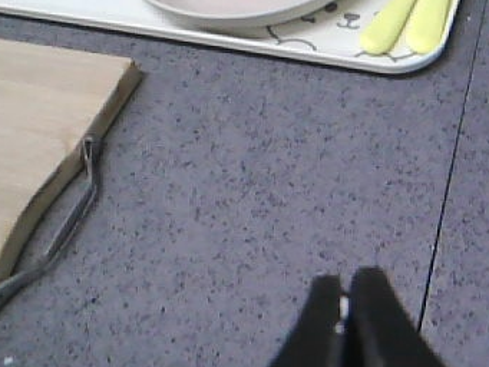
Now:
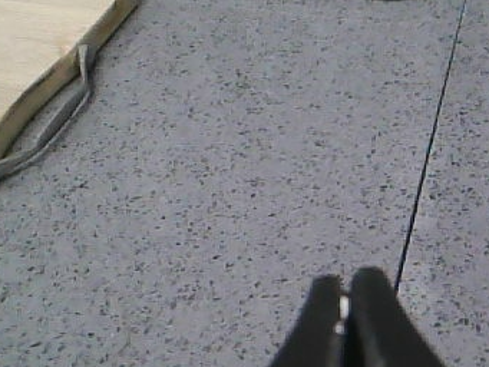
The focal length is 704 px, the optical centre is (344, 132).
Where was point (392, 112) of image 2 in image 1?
[395, 218]
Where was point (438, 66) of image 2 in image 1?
[441, 163]
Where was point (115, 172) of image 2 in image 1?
[125, 285]
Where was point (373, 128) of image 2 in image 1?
[377, 237]
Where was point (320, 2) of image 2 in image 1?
[324, 78]
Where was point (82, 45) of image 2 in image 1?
[87, 137]
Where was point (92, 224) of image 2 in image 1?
[104, 346]
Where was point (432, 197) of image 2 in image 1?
[434, 323]
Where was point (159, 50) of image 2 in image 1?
[164, 136]
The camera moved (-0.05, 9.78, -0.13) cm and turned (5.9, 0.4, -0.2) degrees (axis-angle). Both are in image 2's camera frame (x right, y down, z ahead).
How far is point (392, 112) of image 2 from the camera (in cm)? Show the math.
Match in image 1: (395, 218)
Lens distortion: small
Corrected for the turn = (395, 218) rotated by (-5.9, -0.4, 0.2) degrees = (391, 293)
Shift in y = 293 - 112 = 181 px
Pixels from centre = 293 - 132 = 161 px
Depth = (focal length * move down - pixels from centre * move ahead) / shift = (704 * 9.78 - 161 * (-0.13)) / 181 = (6885.12 - (-20.93)) / 181 = 6906.05 / 181 = 38.2 cm
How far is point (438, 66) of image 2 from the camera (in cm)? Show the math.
Match in image 1: (441, 163)
Lens distortion: small
Corrected for the turn = (441, 163) rotated by (-5.9, -0.4, 0.2) degrees = (437, 236)
Shift in y = 236 - 66 = 170 px
Pixels from centre = 236 - 132 = 104 px
Depth = (focal length * move down - pixels from centre * move ahead) / shift = (704 * 9.78 - 104 * (-0.13)) / 170 = (6885.12 - (-13.52)) / 170 = 6898.64 / 170 = 40.6 cm
